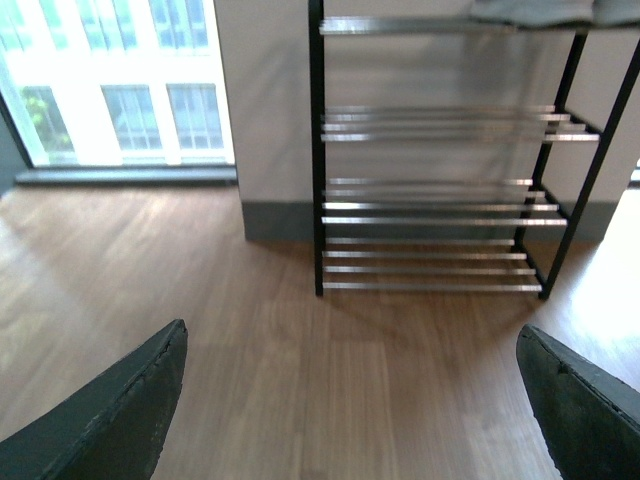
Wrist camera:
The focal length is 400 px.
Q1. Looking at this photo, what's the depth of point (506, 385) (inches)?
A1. 26.8 inches

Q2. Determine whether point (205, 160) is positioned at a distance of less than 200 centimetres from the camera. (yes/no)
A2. Yes

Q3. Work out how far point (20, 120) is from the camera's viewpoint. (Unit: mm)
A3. 1447 millimetres

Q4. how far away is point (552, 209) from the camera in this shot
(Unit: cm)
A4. 93.5 centimetres

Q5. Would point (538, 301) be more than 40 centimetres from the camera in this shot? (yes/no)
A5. Yes

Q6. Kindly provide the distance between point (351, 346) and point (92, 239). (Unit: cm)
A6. 81.1 centimetres

